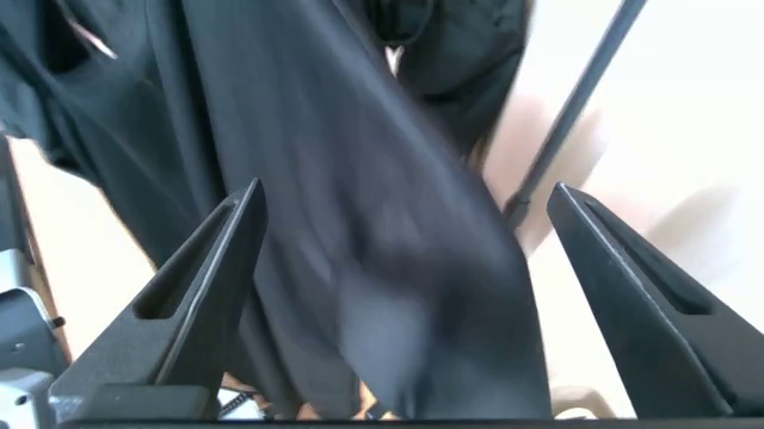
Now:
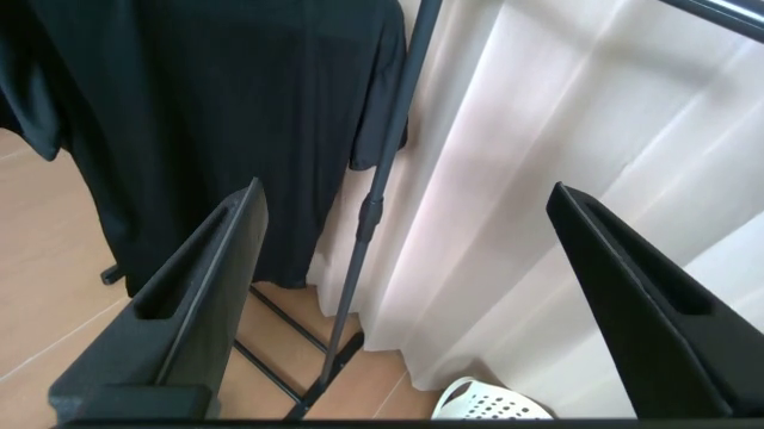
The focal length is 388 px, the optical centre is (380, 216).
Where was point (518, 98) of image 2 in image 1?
[710, 107]
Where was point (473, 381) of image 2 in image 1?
[587, 416]
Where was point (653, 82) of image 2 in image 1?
out of view
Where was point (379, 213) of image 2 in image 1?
[520, 216]
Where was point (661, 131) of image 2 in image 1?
out of view
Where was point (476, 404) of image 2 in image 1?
out of view
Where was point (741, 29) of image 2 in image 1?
out of view
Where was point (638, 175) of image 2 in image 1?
out of view
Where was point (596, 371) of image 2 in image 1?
out of view
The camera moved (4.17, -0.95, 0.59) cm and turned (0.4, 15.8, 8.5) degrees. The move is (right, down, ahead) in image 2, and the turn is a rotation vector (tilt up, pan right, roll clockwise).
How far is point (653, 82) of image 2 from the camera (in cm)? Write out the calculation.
Match in image 1: out of view, so can't triangulate
Depth ≈ 44.2 cm
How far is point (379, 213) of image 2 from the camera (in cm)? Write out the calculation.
Match in image 1: (520, 216)
Lens distortion: small
Corrected for the turn = (520, 216) rotated by (-0.4, -15.8, -8.5) degrees = (407, 207)
Shift in x = 407 - 379 = 28 px
Pixels from centre = 407 - 380 = 27 px
Depth = (focal length * move right - pixels from centre * move ahead) / shift = (388 * 4.17 - 27 * 0.59) / 28 = (1617.96 - 15.93) / 28 = 1602.03 / 28 = 57.2 cm
